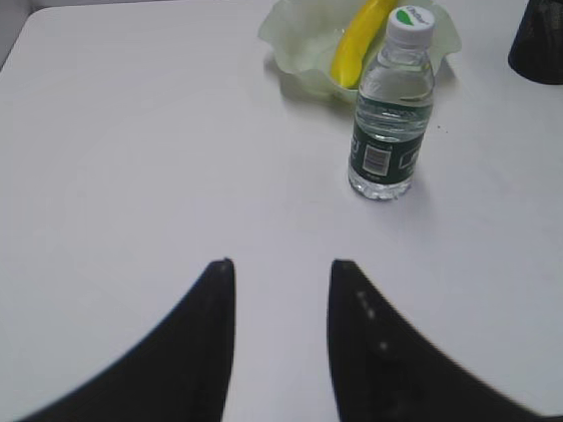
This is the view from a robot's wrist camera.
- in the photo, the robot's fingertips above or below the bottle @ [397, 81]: below
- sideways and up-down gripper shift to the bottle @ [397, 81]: 8.8 cm right, then 0.1 cm up
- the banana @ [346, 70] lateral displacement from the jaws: 7.6 cm right
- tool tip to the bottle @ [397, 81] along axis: 25.8 cm
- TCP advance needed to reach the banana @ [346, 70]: 43.0 cm
